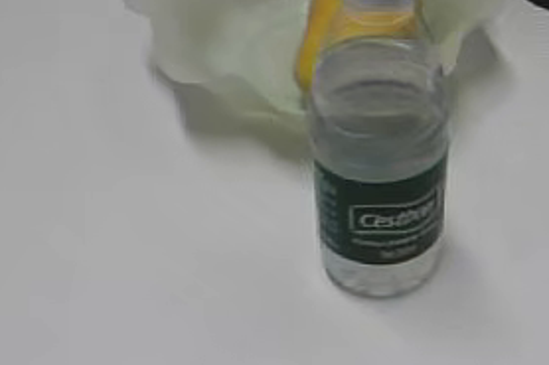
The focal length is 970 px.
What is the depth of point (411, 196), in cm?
41.7
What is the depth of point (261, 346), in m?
0.442
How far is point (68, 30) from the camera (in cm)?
60.9
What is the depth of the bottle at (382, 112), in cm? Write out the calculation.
Actual span ≈ 5.7 cm
Edge pixels: (309, 112), (447, 112)
Apparent span = 447 - 309 = 138 px
Depth = focal length * actual span / apparent span = 970 * 5.7 / 138 = 40.1 cm
